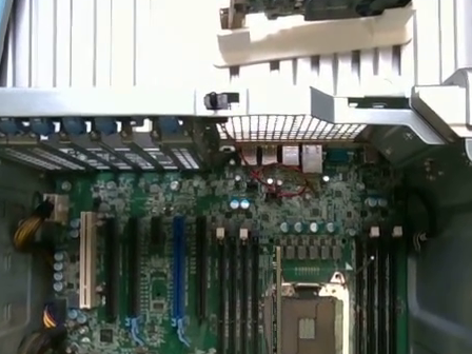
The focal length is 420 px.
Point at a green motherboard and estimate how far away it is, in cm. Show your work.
Location: (163, 266)
Opposite edges: (66, 321), (404, 292)
Size in pixels = √((404 − 66)² + (321 − 292)²) = 339 px
True size ≈ 30.5 cm
Distance = focal length × true size / size in pixels = 420 × 30.5 / 339 = 37.8 cm
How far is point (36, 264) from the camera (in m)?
0.36
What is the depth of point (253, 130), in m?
0.31
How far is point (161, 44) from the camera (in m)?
0.41
